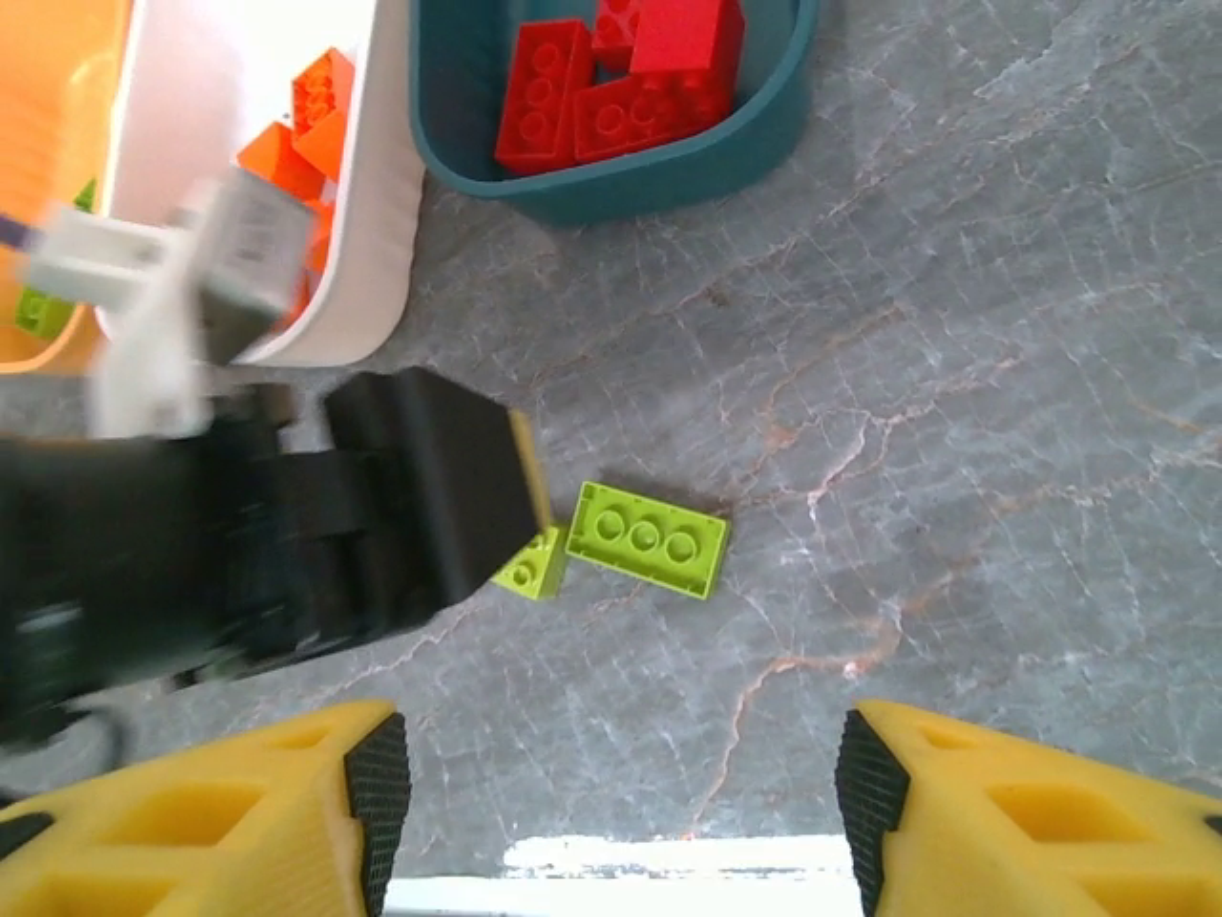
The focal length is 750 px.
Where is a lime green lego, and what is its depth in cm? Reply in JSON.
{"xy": [669, 545], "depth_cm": 30.0}
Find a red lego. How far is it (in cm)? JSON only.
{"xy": [554, 58], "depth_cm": 32.8}
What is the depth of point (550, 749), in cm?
32.2
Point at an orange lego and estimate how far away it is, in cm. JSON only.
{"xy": [325, 85], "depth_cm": 38.3}
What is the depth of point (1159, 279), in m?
0.25
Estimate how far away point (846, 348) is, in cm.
29.1
